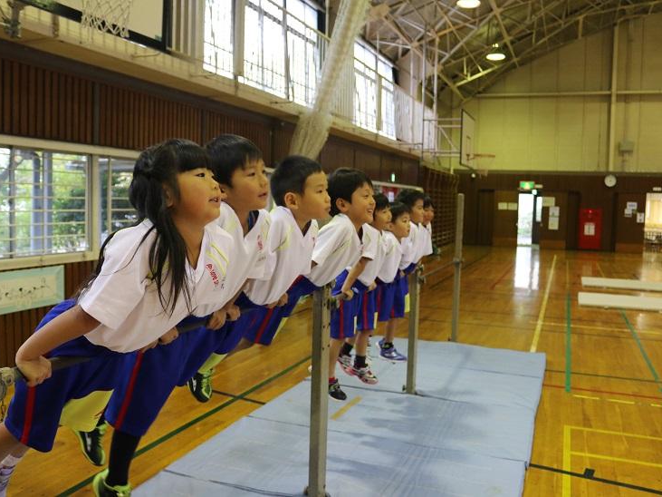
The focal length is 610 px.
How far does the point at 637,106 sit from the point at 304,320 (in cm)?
1675

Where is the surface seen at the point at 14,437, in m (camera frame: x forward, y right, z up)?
(1.91, -0.99, -0.59)

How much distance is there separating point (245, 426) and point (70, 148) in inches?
110

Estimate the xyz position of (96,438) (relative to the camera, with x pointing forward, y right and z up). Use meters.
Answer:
(2.25, -0.87, -0.70)

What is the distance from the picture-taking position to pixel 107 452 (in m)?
3.49

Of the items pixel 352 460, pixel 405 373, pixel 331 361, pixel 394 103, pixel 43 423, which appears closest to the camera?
pixel 43 423

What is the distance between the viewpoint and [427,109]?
696 inches

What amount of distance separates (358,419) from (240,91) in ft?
12.8

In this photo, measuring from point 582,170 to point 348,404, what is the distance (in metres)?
18.4

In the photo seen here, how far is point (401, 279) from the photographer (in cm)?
514

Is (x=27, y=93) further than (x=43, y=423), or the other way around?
(x=27, y=93)

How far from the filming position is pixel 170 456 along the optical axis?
3.49 meters

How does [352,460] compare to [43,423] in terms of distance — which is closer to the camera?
[43,423]

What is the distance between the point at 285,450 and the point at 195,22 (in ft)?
13.6

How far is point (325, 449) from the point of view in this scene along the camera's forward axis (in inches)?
116

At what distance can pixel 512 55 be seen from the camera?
19438 millimetres

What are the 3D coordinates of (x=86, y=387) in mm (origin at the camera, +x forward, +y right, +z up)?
(2014, -807, -459)

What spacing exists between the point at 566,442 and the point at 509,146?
1841 cm

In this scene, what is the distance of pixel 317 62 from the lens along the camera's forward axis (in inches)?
348

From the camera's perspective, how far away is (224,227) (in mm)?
2369

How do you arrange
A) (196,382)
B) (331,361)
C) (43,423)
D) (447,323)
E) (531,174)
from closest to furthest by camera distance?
(43,423) → (196,382) → (331,361) → (447,323) → (531,174)

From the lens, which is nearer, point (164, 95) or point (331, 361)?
point (331, 361)

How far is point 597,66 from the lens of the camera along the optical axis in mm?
19969
